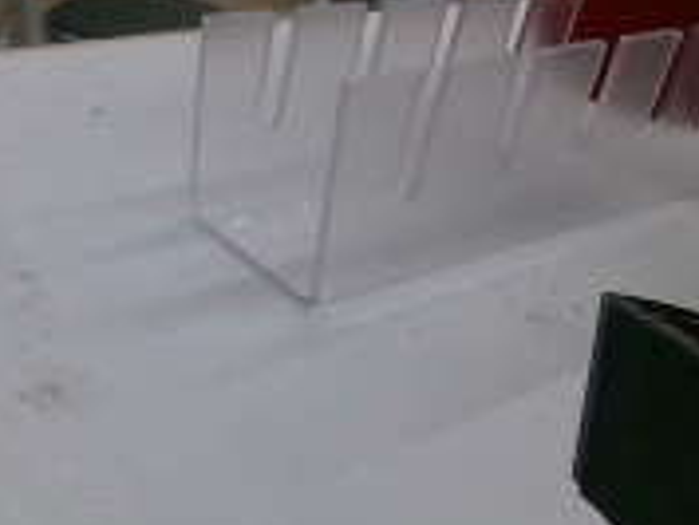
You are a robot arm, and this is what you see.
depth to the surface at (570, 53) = 27 cm
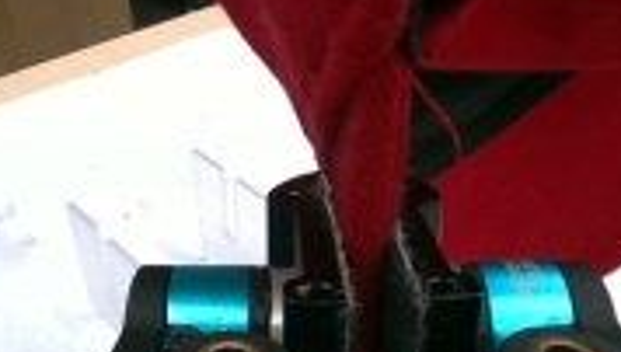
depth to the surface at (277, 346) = 7 cm
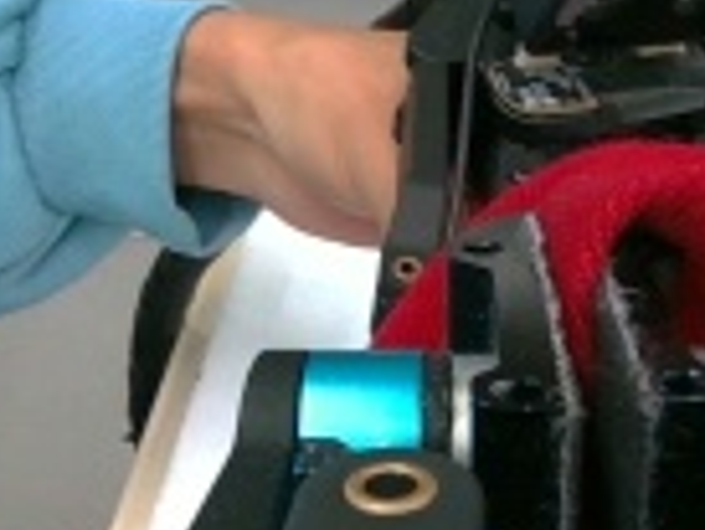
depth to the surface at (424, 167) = 21 cm
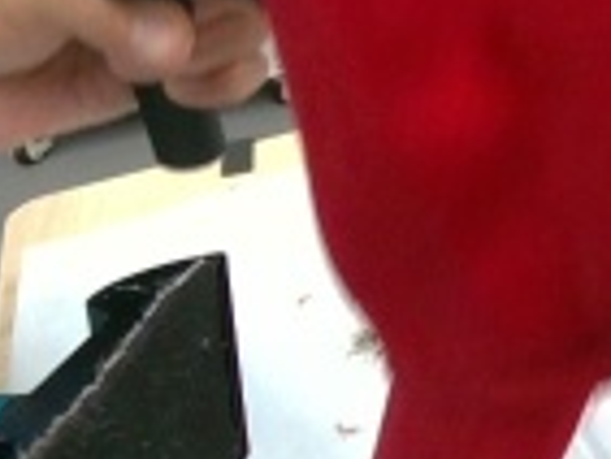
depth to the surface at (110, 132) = 220 cm
